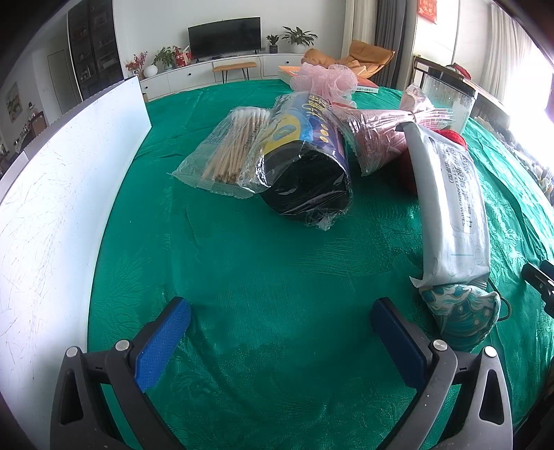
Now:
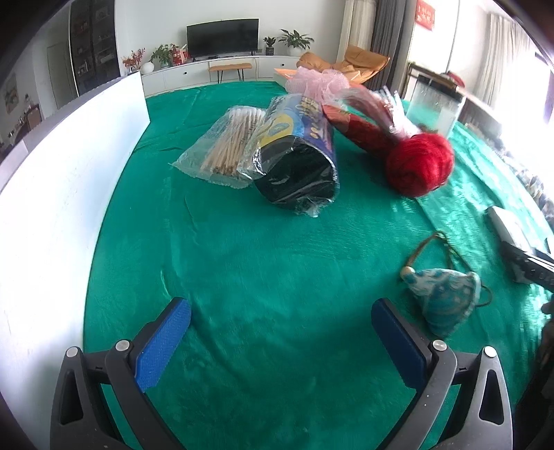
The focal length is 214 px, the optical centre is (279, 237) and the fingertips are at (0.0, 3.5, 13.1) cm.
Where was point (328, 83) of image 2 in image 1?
[335, 79]
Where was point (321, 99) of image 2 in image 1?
[329, 97]
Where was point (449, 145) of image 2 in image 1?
[464, 141]
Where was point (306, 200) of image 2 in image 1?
[317, 212]
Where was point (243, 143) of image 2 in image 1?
[247, 147]
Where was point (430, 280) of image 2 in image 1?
[449, 299]
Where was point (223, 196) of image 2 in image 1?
[227, 207]
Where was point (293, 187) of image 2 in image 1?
[302, 197]
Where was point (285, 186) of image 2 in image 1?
[293, 196]
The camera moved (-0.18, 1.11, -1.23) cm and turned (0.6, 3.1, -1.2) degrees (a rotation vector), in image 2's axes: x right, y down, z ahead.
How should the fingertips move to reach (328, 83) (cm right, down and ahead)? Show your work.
In image 1: (335, 79)
Lens distortion: too large to triangulate
Depth by eye ≈ 22.6 cm
Right of the camera ≈ 6.5 cm
Down from the camera ≈ -20.8 cm
Offset = (right, down, depth) − fingertips = (6.5, -20.8, 22.6) − (0.0, 3.5, 13.1) = (6.5, -24.3, 9.5) cm
Between the fingers? no
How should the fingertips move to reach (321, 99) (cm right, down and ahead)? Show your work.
In image 1: (329, 97)
Lens distortion: too large to triangulate
Depth by eye ≈ 23.2 cm
Right of the camera ≈ 5.4 cm
Down from the camera ≈ -18.0 cm
Offset = (right, down, depth) − fingertips = (5.4, -18.0, 23.2) − (0.0, 3.5, 13.1) = (5.4, -21.5, 10.1) cm
Between the fingers? no
